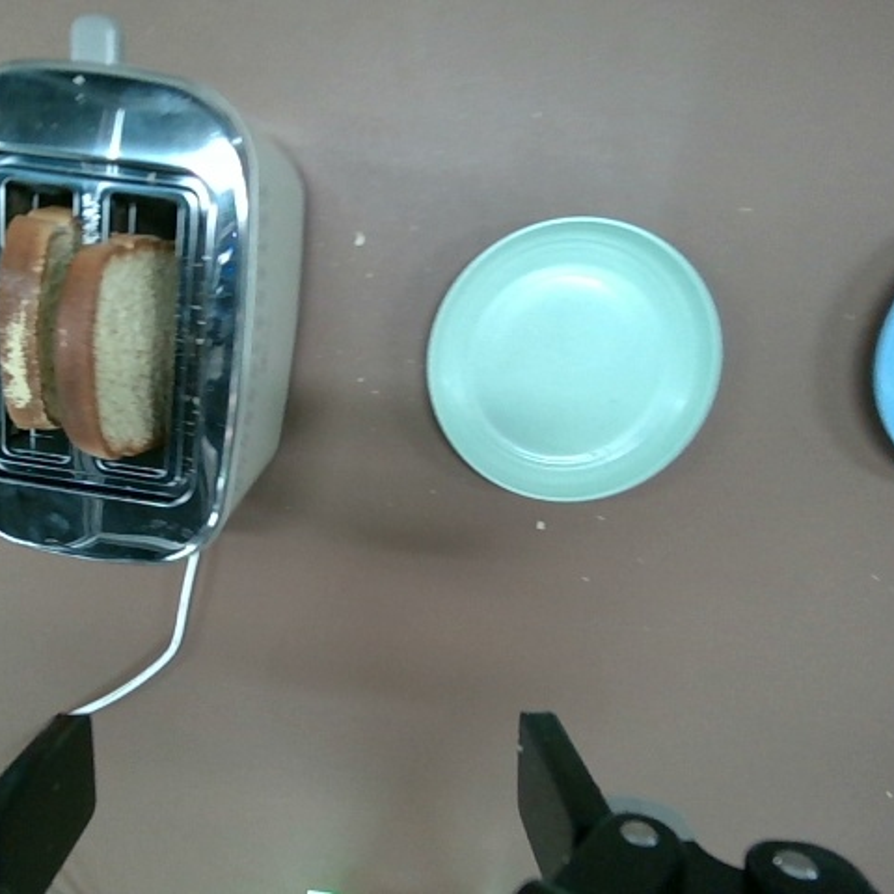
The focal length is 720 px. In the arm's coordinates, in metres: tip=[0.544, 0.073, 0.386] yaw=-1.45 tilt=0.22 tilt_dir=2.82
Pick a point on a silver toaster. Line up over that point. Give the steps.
Silver toaster: at (228, 280)
Where the gripper would land: (390, 389)
Offset right in the image ≈ -0.069 m
Offset up in the image ≈ 0.090 m
Image right, in the arm's axes = (cos(yaw), sin(yaw)) = (cos(-1.45), sin(-1.45)) = (0.121, -0.993)
Image up, in the arm's axes = (-sin(yaw), cos(yaw)) = (0.993, 0.121)
Move = offset right · image right + offset up · image up = -0.069 · (0.121, -0.993) + 0.090 · (0.993, 0.121) = (0.081, 0.079) m
Target = tip + move = (0.544, 0.073) + (0.081, 0.079) = (0.625, 0.152) m
Distance to move = √(0.081² + 0.079²) = 0.113 m
Lined up before moving (within 0.02 m)? 0.113 ≥ 0.02, so no
